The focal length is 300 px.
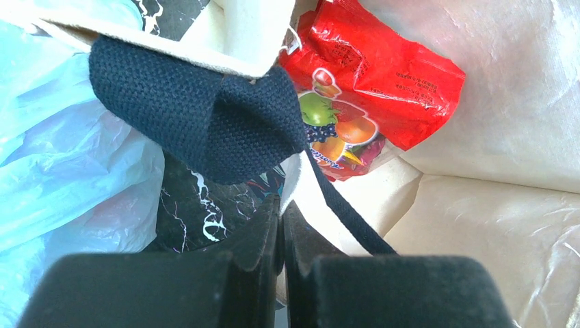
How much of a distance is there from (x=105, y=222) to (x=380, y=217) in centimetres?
31.5

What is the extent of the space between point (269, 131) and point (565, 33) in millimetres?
206

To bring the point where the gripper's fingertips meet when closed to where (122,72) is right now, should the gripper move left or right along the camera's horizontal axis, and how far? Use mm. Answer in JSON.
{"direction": "left", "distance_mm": 41}

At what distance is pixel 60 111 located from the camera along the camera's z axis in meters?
0.162

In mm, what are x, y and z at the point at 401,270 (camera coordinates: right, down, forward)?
(13, 11, 33)

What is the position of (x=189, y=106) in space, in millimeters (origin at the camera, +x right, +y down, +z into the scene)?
(-27, -17, 84)

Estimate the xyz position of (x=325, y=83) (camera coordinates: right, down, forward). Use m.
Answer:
(0.031, -0.063, 0.223)

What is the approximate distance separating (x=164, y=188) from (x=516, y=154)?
1.137 ft

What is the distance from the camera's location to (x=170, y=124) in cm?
8.5

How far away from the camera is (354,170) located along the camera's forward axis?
0.295 m

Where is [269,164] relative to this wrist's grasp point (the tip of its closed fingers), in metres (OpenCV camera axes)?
(-0.003, -0.019, -0.039)

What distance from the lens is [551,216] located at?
0.841 ft

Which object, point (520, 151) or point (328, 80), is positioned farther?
point (520, 151)

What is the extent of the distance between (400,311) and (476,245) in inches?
12.74

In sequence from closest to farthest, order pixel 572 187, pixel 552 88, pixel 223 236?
pixel 552 88, pixel 572 187, pixel 223 236

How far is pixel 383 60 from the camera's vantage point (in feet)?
0.726

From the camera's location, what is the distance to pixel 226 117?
0.093 metres

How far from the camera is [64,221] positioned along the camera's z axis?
0.474 feet

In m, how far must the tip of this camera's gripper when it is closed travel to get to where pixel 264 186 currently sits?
0.199

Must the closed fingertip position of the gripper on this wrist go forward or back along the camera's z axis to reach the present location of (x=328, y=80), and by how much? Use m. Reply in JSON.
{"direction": "forward", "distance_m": 0.071}

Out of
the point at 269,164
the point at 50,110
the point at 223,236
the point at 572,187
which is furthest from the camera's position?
the point at 223,236

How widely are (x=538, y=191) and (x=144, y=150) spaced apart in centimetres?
34.9

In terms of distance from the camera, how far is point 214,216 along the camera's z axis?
35.1cm

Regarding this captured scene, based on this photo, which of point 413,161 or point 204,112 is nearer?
point 204,112

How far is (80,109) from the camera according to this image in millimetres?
174

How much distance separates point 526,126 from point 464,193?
0.123m

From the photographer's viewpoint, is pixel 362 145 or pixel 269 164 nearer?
pixel 269 164
